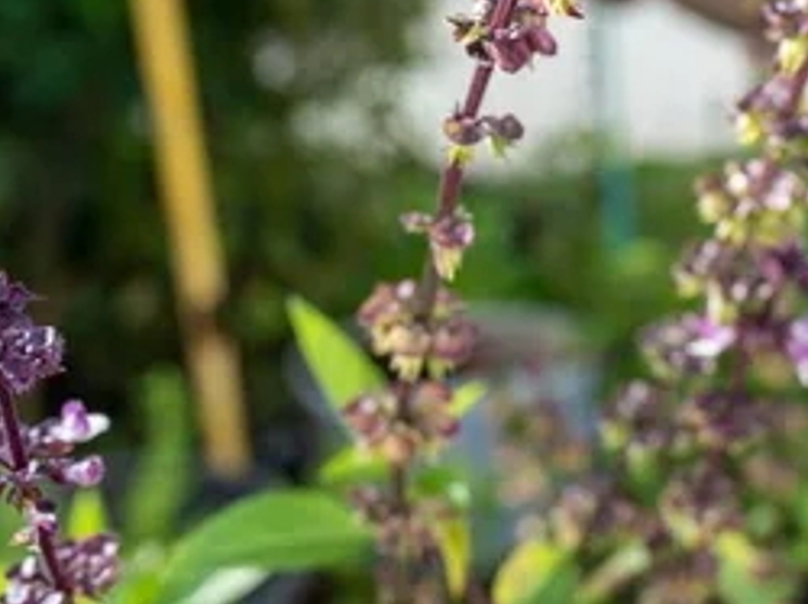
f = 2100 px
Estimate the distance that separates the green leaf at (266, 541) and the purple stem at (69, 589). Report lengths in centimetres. 5.1 cm
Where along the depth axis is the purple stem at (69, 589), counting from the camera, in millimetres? 339 mm
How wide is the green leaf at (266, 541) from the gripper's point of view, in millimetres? 14 mm
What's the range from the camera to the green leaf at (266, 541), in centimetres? 38.4 cm
